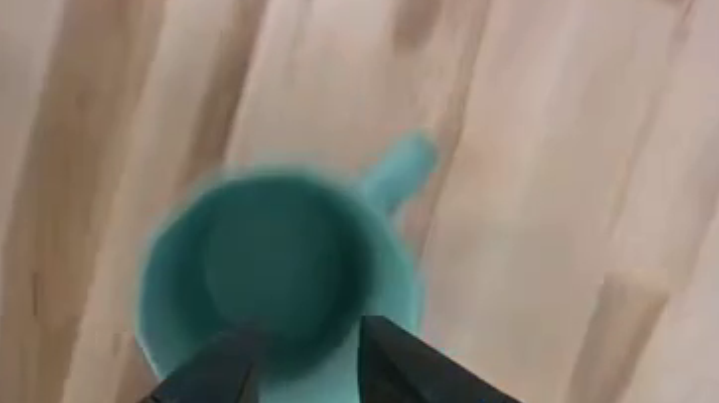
distance from camera to the spot at pixel (563, 231) (mm)	310
larger camera distance the spot at pixel (322, 74) or the spot at pixel (439, 400)	spot at pixel (322, 74)
depth reading for the spot at pixel (652, 280) (mm)	317
depth to the spot at pixel (40, 76) (mm)	273
the spot at pixel (102, 251) depth value (mm)	280
